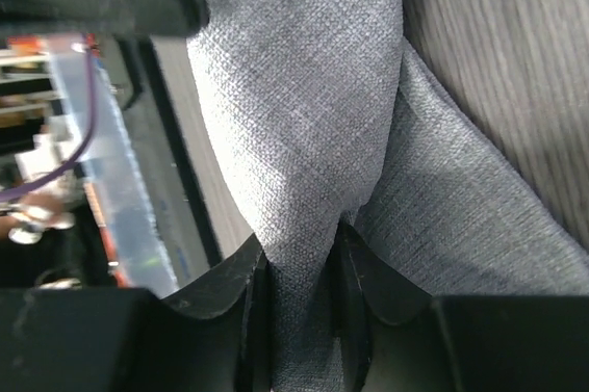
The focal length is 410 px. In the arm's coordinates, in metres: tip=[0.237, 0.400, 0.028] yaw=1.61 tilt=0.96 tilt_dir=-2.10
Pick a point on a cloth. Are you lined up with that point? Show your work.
Cloth: at (302, 60)
Spot straight below the gripper: (336, 220)
Error right in the picture ≈ 0.019 m (measured parallel to the ground, though from here the point appears left of the landing spot)
Error up in the picture ≈ 0.063 m
Picture right, in the arm's axes = (cos(yaw), sin(yaw)) = (cos(1.61), sin(1.61)) = (-0.039, 0.999)
Picture up, in the arm's axes = (-sin(yaw), cos(yaw)) = (-0.999, -0.039)
Move = error right × picture right + error up × picture up = 0.019 × (-0.039, 0.999) + 0.063 × (-0.999, -0.039) = (-0.064, 0.017) m
Target = tip + move = (0.237, 0.400) + (-0.064, 0.017) = (0.173, 0.417) m
Length of the move = √((-0.064)² + 0.017²) = 0.066 m
Lined up (within 0.02 m)? 0.066 ≥ 0.02, so no
